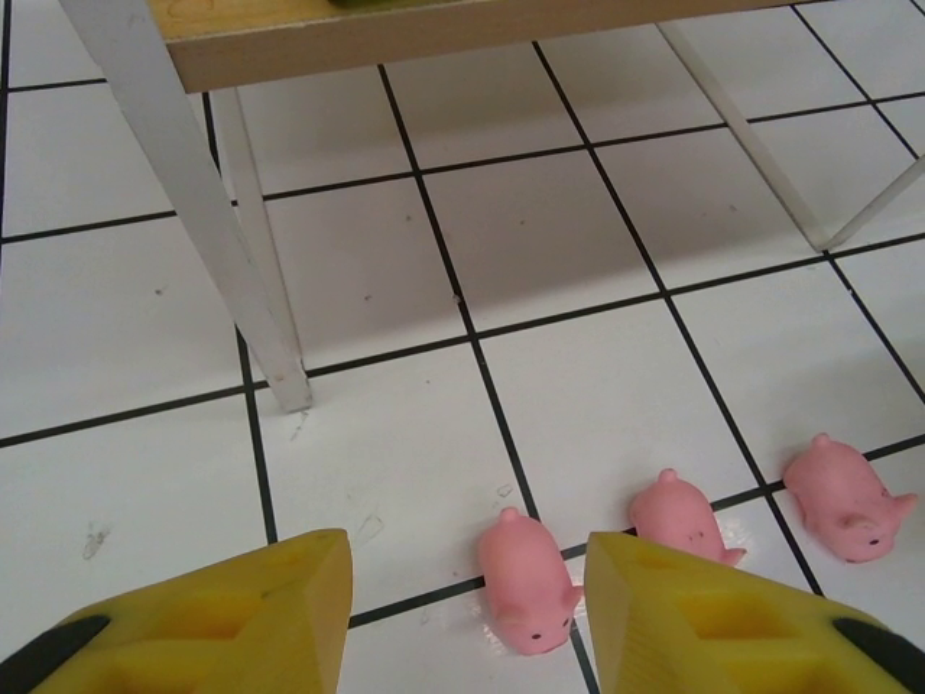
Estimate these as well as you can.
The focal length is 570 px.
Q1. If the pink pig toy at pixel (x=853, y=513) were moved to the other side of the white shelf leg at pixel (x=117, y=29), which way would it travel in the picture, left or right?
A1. Left.

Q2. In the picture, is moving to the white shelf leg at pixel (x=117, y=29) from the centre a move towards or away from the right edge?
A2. Away from.

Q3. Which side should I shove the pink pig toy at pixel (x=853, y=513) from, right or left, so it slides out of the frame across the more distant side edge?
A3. Right.

